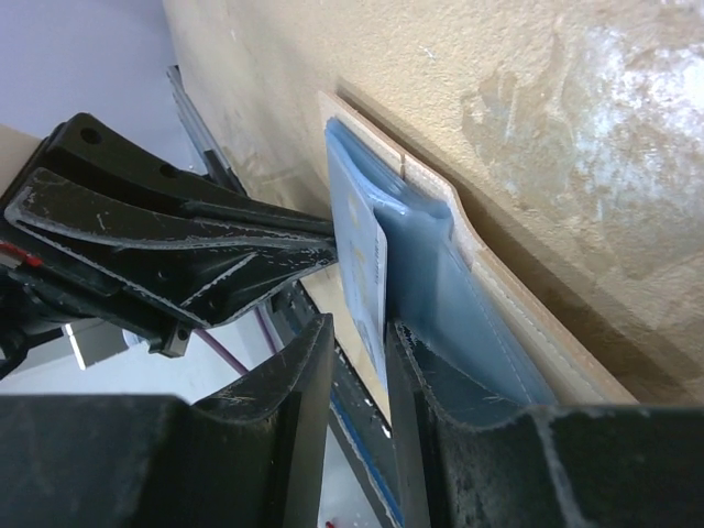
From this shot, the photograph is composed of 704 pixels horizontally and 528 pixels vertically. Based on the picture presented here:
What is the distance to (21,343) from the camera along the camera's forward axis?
0.803ft

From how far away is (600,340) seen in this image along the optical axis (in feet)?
0.298

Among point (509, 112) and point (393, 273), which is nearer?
point (509, 112)

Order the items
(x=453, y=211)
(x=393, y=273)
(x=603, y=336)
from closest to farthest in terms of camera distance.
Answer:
(x=603, y=336) → (x=453, y=211) → (x=393, y=273)

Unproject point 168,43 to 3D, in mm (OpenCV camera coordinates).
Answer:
(-248, -293, 553)

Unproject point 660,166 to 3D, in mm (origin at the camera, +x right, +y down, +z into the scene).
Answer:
(48, -17, 69)

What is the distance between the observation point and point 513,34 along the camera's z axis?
8.6 centimetres

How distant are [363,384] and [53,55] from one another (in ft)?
1.766

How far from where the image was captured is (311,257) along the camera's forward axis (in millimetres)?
191

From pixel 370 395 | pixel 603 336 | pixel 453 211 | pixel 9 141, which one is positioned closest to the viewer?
pixel 603 336

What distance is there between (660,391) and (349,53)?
131 mm

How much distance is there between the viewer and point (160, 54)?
0.556m

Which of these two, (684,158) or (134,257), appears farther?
(134,257)

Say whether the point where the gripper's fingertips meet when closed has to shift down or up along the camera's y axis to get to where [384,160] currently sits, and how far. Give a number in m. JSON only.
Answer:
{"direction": "up", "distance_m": 0.052}

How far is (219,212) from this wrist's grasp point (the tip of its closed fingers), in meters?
0.079

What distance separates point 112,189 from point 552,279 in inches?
6.60

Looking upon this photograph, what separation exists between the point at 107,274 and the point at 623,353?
182 mm

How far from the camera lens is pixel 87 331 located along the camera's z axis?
1.174m

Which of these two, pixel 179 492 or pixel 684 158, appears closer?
pixel 179 492

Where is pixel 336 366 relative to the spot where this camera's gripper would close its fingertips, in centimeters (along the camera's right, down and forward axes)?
(-1.5, 4.6, 13.9)

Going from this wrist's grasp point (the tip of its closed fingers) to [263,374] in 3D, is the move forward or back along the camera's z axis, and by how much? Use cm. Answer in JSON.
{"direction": "back", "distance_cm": 5.9}

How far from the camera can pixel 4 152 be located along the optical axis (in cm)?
16.0

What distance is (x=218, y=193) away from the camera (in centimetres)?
18.7

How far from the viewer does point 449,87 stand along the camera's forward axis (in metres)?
0.107

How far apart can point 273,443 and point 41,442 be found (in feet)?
0.101

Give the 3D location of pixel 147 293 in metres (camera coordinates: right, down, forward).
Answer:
(-0.092, 0.010, 0.187)

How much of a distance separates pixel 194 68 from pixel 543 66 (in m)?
0.426
